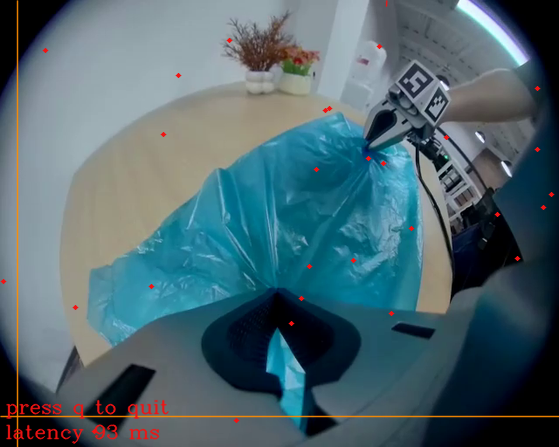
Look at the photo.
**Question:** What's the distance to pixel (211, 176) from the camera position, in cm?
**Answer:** 16.0

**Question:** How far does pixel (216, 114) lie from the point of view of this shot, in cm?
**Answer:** 25.7

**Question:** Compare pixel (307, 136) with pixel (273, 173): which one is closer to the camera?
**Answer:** pixel (273, 173)

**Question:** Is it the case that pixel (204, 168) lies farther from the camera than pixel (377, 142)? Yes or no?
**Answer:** no

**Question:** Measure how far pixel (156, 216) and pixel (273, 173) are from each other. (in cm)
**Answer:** 16.1

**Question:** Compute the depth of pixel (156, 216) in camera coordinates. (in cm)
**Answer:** 12.7

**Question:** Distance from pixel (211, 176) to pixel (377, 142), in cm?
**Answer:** 29.8

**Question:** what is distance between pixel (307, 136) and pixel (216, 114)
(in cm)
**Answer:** 23.6

